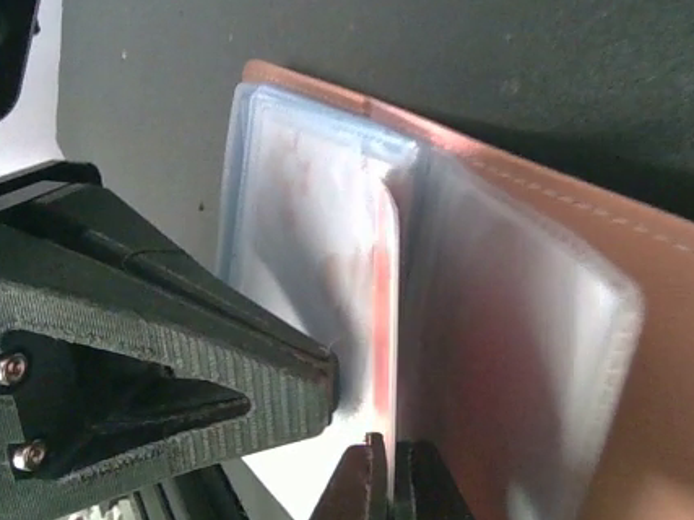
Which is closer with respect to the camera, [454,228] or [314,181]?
[454,228]

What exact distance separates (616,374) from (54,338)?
113 mm

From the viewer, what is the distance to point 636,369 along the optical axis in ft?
0.234

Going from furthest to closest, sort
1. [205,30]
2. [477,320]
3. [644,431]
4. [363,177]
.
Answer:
[205,30] > [363,177] > [477,320] > [644,431]

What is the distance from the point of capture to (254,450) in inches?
5.28

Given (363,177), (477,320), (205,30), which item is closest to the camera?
(477,320)

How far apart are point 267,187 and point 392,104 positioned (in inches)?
1.70

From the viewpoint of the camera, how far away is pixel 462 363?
0.322 ft

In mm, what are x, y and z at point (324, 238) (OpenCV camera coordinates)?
(-5, -5, 140)

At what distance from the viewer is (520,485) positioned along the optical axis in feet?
0.283

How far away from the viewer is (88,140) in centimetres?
43.5

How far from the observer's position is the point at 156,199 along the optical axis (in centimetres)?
29.0

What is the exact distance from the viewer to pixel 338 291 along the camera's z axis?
0.137 m

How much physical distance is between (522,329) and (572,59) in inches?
1.63

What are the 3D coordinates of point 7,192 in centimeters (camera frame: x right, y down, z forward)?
(-8.4, -1.7, 16.0)

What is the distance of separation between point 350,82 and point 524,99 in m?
0.056

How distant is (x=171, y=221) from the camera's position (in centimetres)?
27.0

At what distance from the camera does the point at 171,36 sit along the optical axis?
0.270 m

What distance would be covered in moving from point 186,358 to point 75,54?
0.437m

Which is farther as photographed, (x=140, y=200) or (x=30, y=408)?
(x=140, y=200)

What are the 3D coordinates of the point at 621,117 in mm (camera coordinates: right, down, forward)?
(38, -20, 86)

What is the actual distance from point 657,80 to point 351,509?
2.61 inches

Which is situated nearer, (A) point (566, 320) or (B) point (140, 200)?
(A) point (566, 320)
